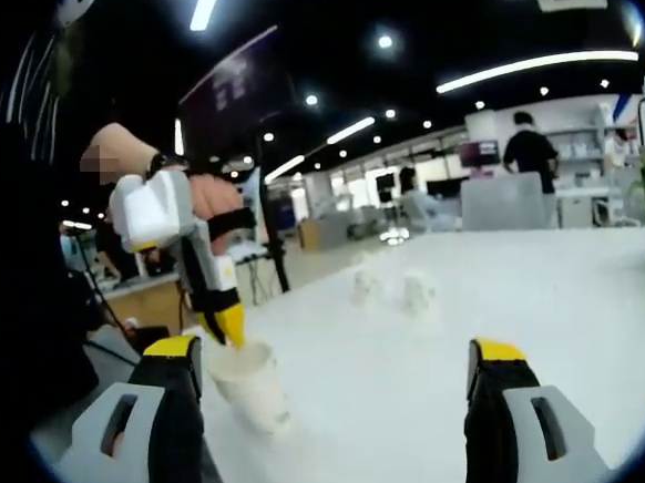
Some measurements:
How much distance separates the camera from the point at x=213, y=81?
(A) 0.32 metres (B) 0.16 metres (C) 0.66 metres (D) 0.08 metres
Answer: (C)
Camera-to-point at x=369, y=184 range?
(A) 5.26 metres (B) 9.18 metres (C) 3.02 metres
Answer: (A)
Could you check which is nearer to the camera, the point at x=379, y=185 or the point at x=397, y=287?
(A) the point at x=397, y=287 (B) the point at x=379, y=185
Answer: (A)
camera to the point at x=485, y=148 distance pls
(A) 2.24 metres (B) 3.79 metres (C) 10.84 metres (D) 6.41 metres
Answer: (A)
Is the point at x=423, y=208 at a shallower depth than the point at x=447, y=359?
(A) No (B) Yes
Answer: (A)
